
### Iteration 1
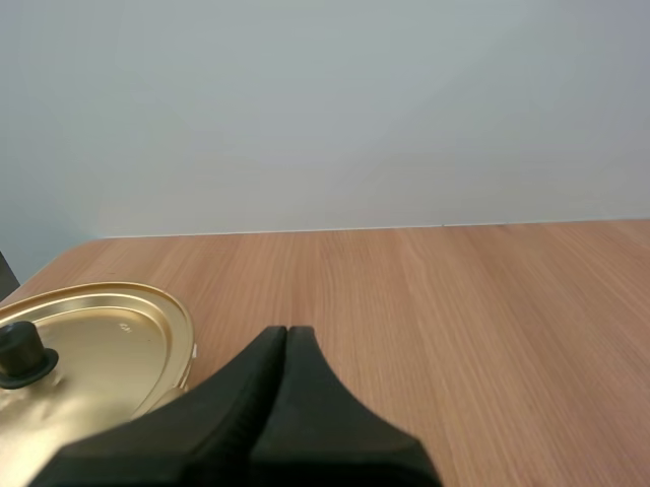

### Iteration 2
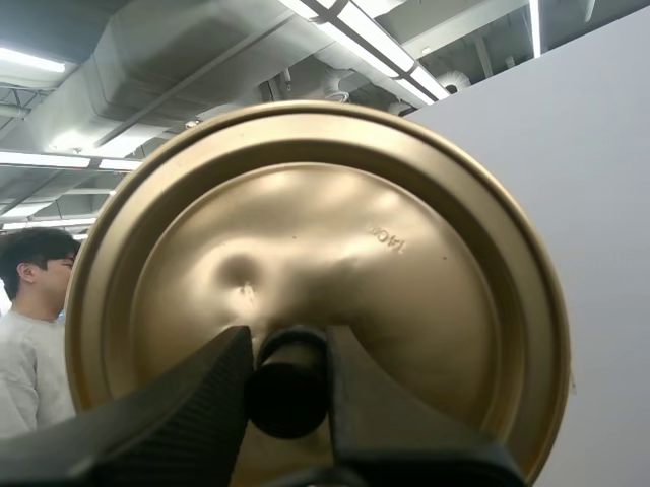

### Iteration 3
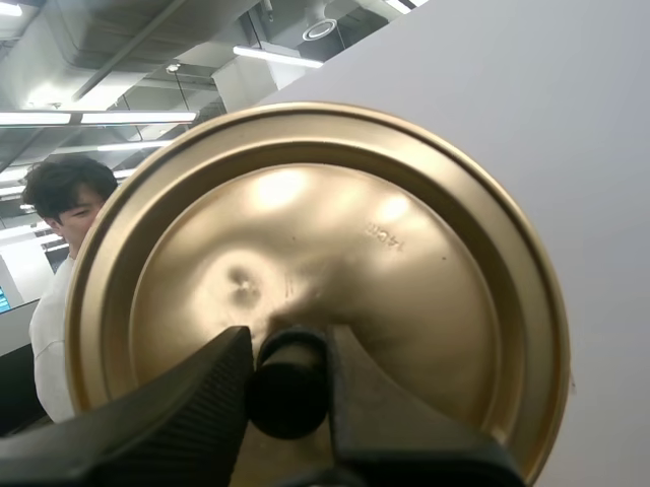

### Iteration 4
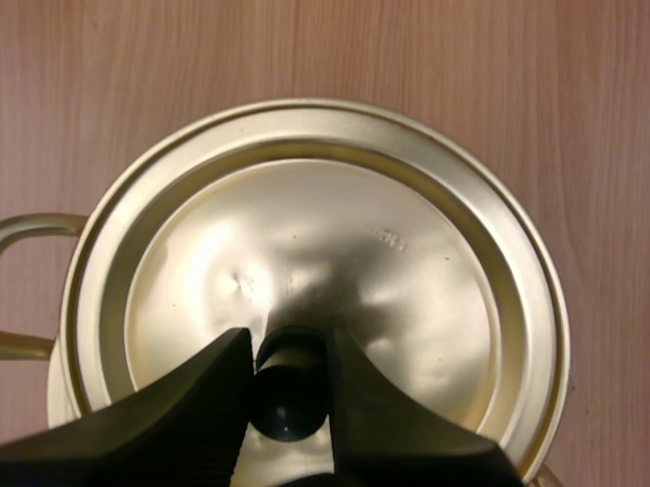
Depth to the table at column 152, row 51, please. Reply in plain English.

Measured from the camera, the table at column 152, row 51 is 7.9 inches away.

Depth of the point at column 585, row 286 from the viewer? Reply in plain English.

From where the picture was taken, the point at column 585, row 286 is about 8.1 inches away.

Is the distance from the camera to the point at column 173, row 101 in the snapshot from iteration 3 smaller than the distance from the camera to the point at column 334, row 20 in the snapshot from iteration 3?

no

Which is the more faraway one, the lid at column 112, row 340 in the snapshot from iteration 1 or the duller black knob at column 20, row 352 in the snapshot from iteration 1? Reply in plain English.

Between the lid at column 112, row 340 in the snapshot from iteration 1 and the duller black knob at column 20, row 352 in the snapshot from iteration 1, the more distant from the lens is the lid.

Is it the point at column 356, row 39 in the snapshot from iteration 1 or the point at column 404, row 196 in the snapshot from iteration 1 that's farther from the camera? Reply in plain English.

Looking at the point at column 356, row 39 in the snapshot from iteration 1 and the point at column 404, row 196 in the snapshot from iteration 1, the one further back is the point at column 404, row 196 in the snapshot from iteration 1.

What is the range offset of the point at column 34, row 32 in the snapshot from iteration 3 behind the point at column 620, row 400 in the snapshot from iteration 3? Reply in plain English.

The extra depth of the point at column 34, row 32 in the snapshot from iteration 3 over the point at column 620, row 400 in the snapshot from iteration 3 is 105.6 inches.

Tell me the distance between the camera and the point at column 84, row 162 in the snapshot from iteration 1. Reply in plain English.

The estimated depth of the point at column 84, row 162 in the snapshot from iteration 1 from the camera is 18.5 inches.

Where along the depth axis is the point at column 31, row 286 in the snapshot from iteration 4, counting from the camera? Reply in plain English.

Judging by eye, the point at column 31, row 286 in the snapshot from iteration 4 is 8.1 inches from the camera.

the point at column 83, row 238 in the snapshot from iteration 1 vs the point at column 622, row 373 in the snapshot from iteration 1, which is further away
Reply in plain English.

From the camera's viewpoint, the farther of the point at column 83, row 238 in the snapshot from iteration 1 and the point at column 622, row 373 in the snapshot from iteration 1 is the point at column 83, row 238 in the snapshot from iteration 1.

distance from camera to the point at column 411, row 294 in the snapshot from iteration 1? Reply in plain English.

The depth of the point at column 411, row 294 in the snapshot from iteration 1 is 15.0 inches.

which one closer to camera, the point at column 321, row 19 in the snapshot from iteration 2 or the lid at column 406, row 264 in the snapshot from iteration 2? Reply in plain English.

Between the point at column 321, row 19 in the snapshot from iteration 2 and the lid at column 406, row 264 in the snapshot from iteration 2, the one that comes first in depth is the lid at column 406, row 264 in the snapshot from iteration 2.

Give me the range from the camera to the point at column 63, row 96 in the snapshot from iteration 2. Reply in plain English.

Along the camera's viewing axis, the point at column 63, row 96 in the snapshot from iteration 2 is 130.4 inches out.

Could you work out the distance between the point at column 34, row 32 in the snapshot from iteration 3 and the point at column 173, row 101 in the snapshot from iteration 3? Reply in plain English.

The point at column 34, row 32 in the snapshot from iteration 3 and the point at column 173, row 101 in the snapshot from iteration 3 sit about 72.0 inches from each other.

